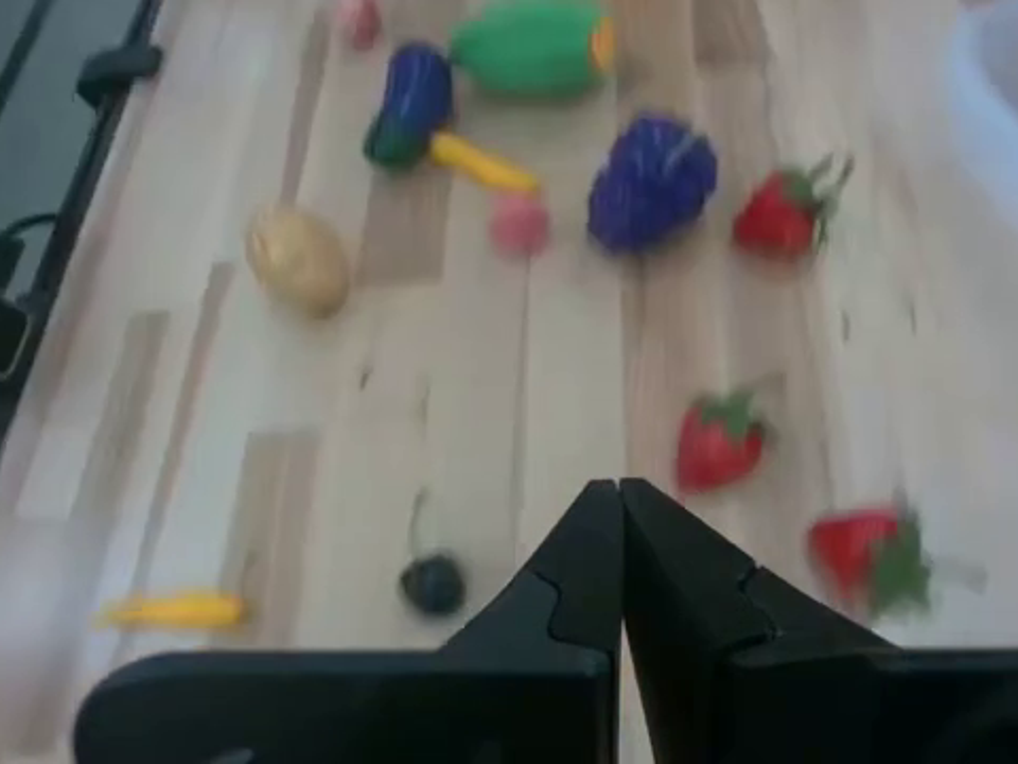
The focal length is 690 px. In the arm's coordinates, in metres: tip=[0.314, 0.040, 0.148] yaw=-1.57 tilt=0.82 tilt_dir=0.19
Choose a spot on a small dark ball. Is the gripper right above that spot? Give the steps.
Small dark ball: at (433, 580)
Spot straight below the gripper: (664, 623)
Error right in the image ~ -0.084 m
Error up in the image ~ 0.014 m
Image right, in the arm's axes = (cos(yaw), sin(yaw)) = (cos(-1.57), sin(-1.57)) = (0.001, -1.000)
Image up, in the arm's axes = (-sin(yaw), cos(yaw)) = (1.000, 0.001)
Move = error right * image right + error up * image up = -0.084 * (0.001, -1.000) + 0.014 * (1.000, 0.001) = (0.014, 0.084) m
Target = tip + move = (0.314, 0.040) + (0.014, 0.084) = (0.328, 0.124) m
Length of the move = sqrt(0.014**2 + 0.084**2) = 0.085 m
Lined up (within 0.02 m)? 0.085 >= 0.02, so no
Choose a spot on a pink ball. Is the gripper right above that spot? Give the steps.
Pink ball: at (518, 230)
Spot straight below the gripper: (664, 623)
Error right in the image ~ -0.056 m
Error up in the image ~ 0.173 m
Image right, in the arm's axes = (cos(yaw), sin(yaw)) = (cos(-1.57), sin(-1.57)) = (0.001, -1.000)
Image up, in the arm's axes = (-sin(yaw), cos(yaw)) = (1.000, 0.001)
Move = error right * image right + error up * image up = -0.056 * (0.001, -1.000) + 0.173 * (1.000, 0.001) = (0.173, 0.056) m
Target = tip + move = (0.314, 0.040) + (0.173, 0.056) = (0.487, 0.096) m
Length of the move = sqrt(0.173**2 + 0.056**2) = 0.182 m
Lined up (within 0.02 m)? 0.182 >= 0.02, so no
